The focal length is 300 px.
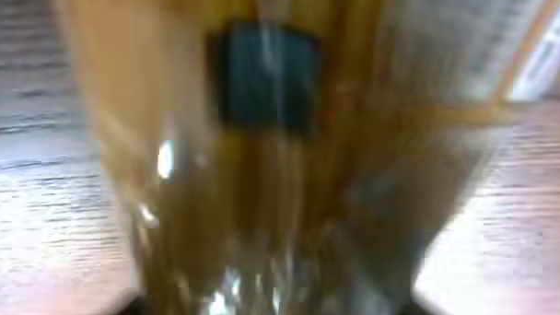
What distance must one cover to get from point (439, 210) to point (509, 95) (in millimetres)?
36

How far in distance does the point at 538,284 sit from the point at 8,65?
0.569 ft

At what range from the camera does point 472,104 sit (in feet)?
0.238

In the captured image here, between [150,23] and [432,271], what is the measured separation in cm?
11.3

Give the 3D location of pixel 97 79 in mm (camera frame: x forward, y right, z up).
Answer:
(68, -43, 18)

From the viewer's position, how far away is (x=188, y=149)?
0.076m

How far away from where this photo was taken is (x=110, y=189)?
8.5 centimetres

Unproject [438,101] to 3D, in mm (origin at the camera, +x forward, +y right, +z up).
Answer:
(72, 38, 13)

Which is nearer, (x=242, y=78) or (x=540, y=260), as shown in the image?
(x=242, y=78)

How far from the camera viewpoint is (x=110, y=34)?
63mm

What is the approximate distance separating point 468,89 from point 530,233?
0.058 meters

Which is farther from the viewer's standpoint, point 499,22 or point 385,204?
point 385,204

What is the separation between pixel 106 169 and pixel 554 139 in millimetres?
119

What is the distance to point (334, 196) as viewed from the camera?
3.29 inches

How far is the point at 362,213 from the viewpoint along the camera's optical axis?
0.088 metres

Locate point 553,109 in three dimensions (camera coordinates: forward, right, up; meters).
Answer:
(0.073, 0.066, 0.012)

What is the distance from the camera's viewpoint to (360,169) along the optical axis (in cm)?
8.0

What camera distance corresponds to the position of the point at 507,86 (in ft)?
0.230

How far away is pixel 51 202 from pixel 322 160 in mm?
82

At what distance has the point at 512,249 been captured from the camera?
0.099 meters

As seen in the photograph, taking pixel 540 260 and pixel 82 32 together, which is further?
pixel 540 260
